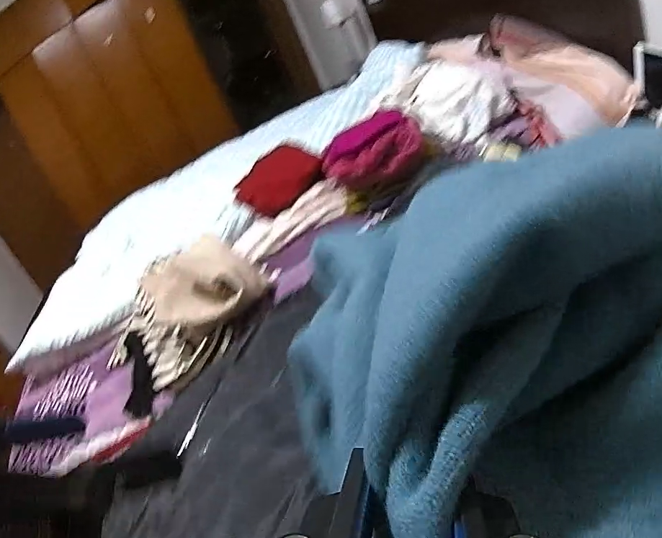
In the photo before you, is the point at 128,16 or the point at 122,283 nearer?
the point at 122,283

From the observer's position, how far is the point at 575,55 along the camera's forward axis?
823mm

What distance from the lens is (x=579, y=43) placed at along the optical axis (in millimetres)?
953

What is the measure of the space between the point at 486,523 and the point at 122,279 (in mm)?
1535

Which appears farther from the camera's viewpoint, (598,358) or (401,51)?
(401,51)

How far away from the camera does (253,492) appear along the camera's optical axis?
26.7 cm

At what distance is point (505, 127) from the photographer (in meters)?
1.007

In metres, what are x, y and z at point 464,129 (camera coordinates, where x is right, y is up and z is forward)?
(0.331, 0.373, 1.081)

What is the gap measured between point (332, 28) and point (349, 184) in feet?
5.926

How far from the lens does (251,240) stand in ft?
3.690

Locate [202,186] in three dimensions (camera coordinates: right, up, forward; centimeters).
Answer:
(-48.5, 31.7, 160.8)

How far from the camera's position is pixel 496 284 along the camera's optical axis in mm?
85

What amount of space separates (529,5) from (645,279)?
133.5 centimetres

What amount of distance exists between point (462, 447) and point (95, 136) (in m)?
2.992

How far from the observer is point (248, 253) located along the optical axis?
3.612 ft

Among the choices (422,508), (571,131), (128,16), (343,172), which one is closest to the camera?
(422,508)

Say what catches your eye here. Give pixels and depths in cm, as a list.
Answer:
- teal sweater [583,344]: 9.1 cm

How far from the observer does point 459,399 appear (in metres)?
0.085
